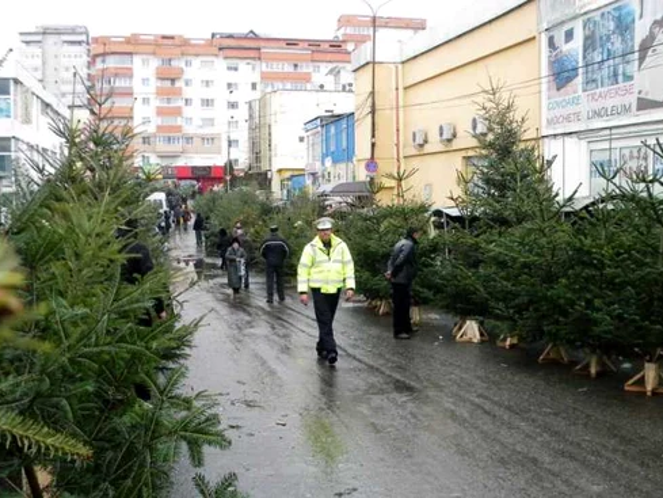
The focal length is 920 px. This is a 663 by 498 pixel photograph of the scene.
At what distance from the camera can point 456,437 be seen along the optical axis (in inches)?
309

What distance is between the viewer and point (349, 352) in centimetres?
1278

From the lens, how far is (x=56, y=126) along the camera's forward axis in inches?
280

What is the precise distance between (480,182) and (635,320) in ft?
21.4

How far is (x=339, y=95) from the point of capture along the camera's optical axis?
7778cm

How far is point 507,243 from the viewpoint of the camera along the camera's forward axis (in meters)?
11.7

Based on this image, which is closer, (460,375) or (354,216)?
(460,375)

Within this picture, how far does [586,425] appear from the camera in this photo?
8.18 metres

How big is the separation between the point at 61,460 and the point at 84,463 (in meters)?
0.09

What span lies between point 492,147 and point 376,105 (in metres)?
27.1

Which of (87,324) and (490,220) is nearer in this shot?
(87,324)

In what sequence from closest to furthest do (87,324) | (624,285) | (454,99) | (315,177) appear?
(87,324), (624,285), (454,99), (315,177)

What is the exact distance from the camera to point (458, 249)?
14194mm

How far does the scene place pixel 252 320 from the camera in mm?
17113

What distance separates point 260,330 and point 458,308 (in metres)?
3.61

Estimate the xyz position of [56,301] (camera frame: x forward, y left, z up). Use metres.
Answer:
(3.40, 1.02, -0.20)

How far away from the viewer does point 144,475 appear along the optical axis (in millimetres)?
3464

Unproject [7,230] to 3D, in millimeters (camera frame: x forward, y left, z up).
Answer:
(3523, 1249, 73)

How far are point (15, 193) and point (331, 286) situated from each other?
25.0ft

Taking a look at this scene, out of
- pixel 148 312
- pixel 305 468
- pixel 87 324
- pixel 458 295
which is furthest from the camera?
pixel 458 295

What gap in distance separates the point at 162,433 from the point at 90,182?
2762 millimetres

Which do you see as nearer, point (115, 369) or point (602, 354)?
point (115, 369)

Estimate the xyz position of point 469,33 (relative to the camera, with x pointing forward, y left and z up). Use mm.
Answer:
(32424, -4854, 7570)
